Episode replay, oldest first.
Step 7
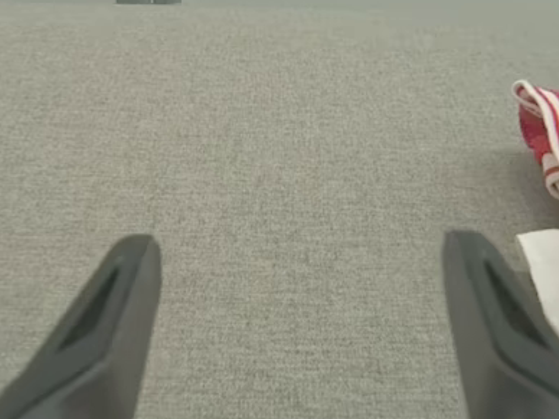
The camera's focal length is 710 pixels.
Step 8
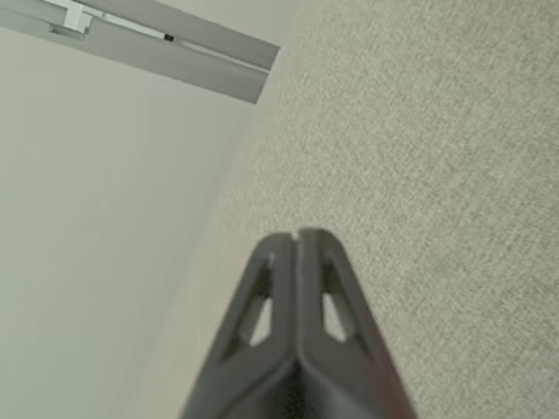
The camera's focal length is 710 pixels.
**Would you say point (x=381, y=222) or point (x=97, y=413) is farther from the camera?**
The more distant is point (x=97, y=413).

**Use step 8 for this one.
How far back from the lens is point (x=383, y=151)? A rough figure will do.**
Estimated at 31 centimetres.

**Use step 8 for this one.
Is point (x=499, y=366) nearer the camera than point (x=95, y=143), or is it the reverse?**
That would be point (x=499, y=366).

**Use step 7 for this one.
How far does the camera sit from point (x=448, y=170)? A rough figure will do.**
Looks like 30 centimetres.

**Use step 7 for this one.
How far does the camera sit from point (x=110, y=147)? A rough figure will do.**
It's roughly 30 centimetres from the lens.

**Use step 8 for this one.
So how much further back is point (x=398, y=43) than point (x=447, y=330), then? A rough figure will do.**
by 9 centimetres

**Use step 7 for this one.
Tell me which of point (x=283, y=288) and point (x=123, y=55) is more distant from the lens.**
The farther one is point (x=123, y=55).

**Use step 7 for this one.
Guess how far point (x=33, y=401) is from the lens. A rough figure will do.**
I'd say 8 centimetres.

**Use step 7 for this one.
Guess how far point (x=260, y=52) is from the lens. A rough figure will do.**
About 39 centimetres from the camera.

